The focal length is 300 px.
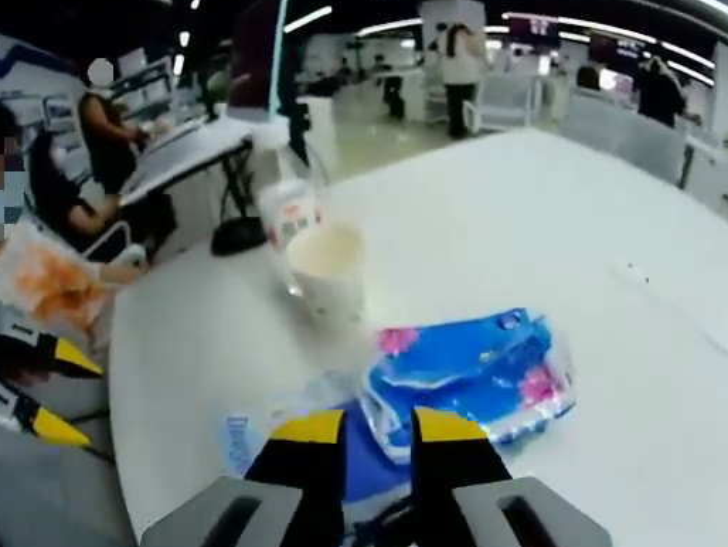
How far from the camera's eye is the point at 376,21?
3.496 m

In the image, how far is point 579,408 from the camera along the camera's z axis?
0.174 metres

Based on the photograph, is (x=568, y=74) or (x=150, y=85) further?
(x=150, y=85)

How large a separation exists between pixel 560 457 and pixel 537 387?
0.061 meters

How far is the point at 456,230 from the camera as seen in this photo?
1.239 ft

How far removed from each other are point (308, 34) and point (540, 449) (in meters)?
5.461

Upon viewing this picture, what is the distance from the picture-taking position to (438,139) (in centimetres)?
301.3

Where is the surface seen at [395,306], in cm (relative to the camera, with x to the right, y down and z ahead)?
(3.1, 3.2, 28.8)

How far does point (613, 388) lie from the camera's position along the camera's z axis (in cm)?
17.6

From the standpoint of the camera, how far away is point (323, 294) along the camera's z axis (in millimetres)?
226

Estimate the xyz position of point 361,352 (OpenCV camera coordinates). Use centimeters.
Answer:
(-0.2, 6.8, 25.2)

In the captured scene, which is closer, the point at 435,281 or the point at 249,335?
the point at 249,335

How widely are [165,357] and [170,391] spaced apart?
1.95 inches

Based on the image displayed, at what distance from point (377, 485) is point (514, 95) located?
2.900 metres

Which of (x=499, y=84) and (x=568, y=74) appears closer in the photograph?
(x=499, y=84)

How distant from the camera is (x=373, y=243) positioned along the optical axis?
37.4cm

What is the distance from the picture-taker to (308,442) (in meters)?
0.077

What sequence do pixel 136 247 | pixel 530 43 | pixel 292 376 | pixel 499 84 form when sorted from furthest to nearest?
pixel 530 43, pixel 499 84, pixel 136 247, pixel 292 376

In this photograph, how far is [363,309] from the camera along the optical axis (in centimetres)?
25.8

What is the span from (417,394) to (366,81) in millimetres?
4942

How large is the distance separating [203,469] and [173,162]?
40.2 centimetres

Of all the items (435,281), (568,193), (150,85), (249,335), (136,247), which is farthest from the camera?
(150,85)

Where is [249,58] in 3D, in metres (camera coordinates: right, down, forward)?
(-0.198, -0.370, 0.392)
